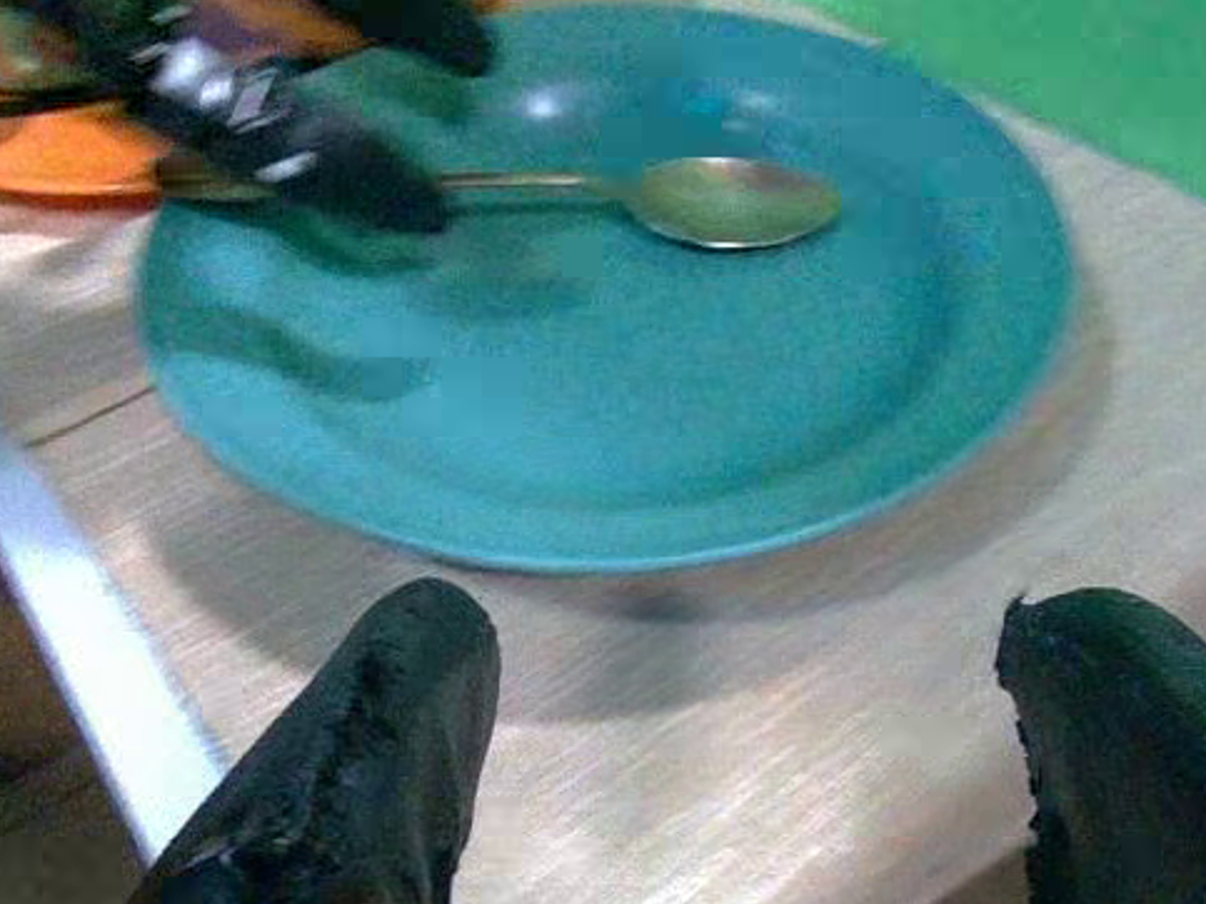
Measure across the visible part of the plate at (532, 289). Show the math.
Actual span ≈ 22.2 cm
Opposite edges: (143, 289), (1069, 289)
Apparent span = 1069 - 143 = 926 px
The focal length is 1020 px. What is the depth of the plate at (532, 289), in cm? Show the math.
Distance from the camera = focal length · actual span / apparent span = 1020 · 22.2 / 926 = 24.5 cm
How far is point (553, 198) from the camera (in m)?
0.30
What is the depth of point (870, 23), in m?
0.37
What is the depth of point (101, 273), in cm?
30.3
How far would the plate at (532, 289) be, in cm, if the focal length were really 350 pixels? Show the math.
Distance from the camera = focal length · actual span / apparent span = 350 · 22.2 / 926 = 8.4 cm
